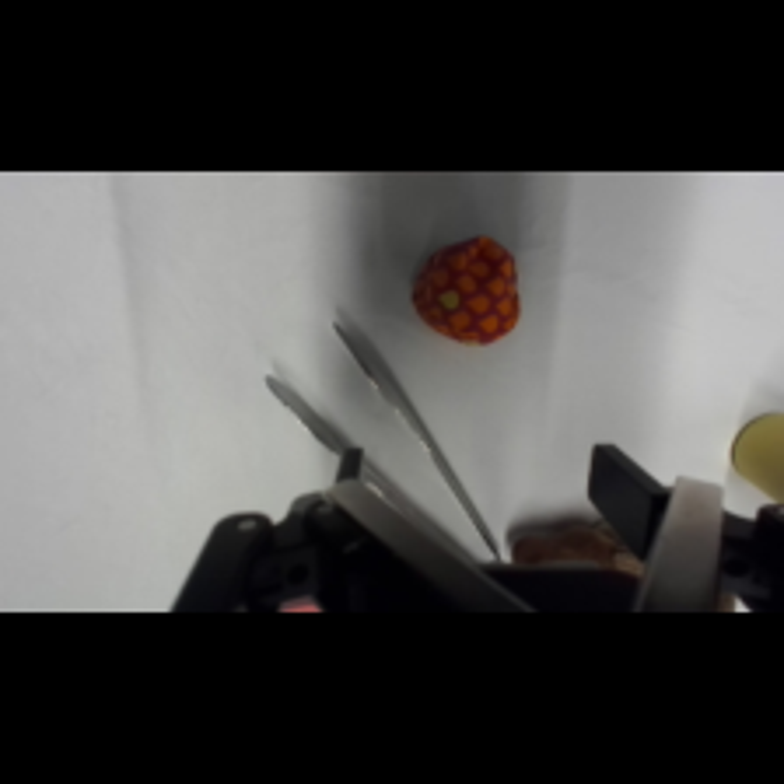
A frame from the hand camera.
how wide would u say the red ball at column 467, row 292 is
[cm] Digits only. 6.1
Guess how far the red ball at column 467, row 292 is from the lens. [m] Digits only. 0.246
